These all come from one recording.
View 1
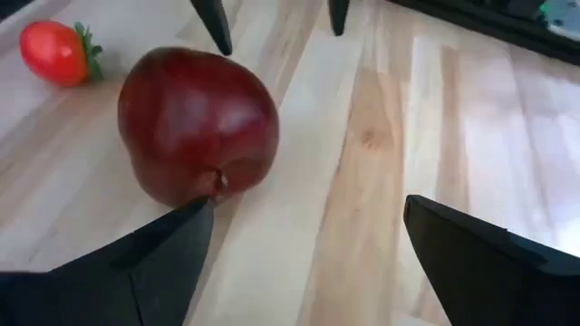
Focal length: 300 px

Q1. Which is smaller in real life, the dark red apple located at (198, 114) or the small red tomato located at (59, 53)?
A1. The small red tomato

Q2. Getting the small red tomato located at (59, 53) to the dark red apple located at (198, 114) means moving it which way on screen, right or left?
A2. Right

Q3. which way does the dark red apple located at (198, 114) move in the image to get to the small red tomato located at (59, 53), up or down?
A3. Up

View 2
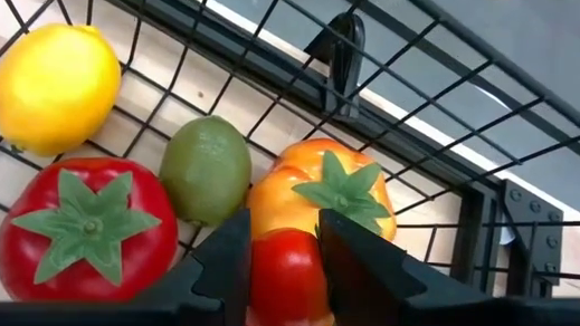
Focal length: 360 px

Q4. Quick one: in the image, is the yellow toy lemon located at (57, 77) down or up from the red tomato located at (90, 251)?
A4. Up

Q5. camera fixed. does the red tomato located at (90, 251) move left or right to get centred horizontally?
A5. Right

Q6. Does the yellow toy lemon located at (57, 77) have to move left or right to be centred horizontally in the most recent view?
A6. Right

